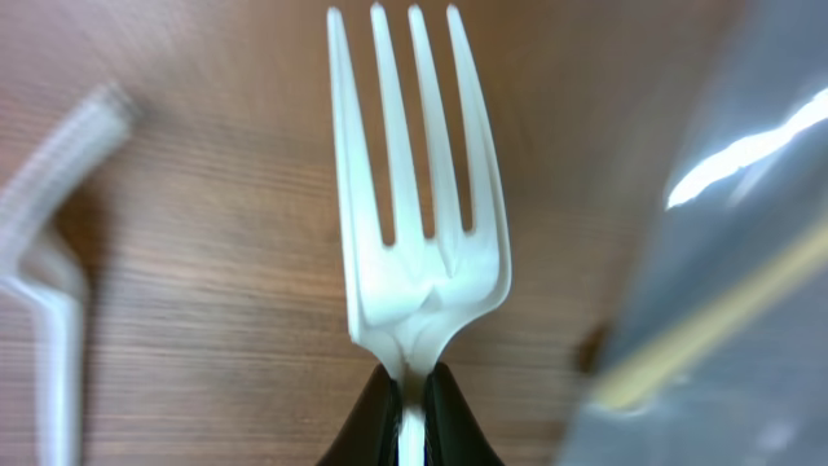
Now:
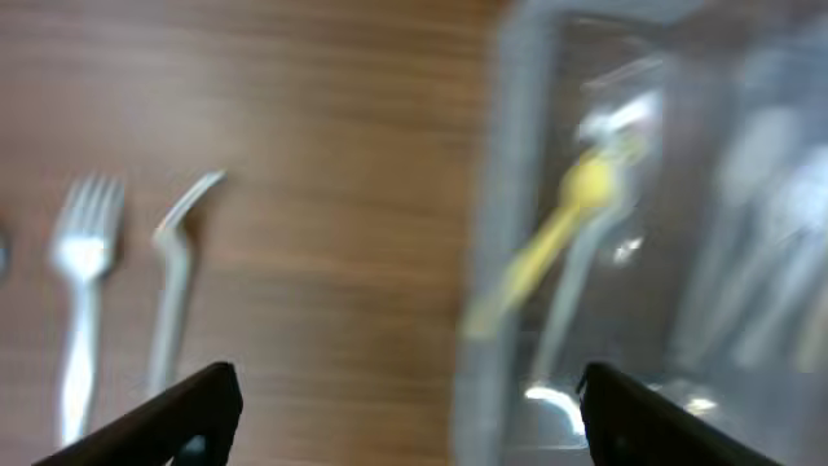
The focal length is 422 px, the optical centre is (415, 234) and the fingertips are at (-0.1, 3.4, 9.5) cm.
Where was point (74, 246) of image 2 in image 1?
out of view
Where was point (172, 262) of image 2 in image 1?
[46, 307]
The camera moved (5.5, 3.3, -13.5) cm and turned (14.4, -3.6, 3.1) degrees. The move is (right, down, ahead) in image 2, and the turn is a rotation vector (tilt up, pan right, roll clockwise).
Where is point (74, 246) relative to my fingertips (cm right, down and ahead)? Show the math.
Same point in image 1: out of view, so can't triangulate
Depth by eye ~ 24.3 cm
Right of the camera ~ -19.9 cm
Down from the camera ~ 0.7 cm
From the fingertips = (right, down, depth) - fingertips = (-19.9, 0.7, 24.3) - (-0.1, 3.4, 9.5) = (-19.8, -2.7, 14.8) cm
Between the fingers? no
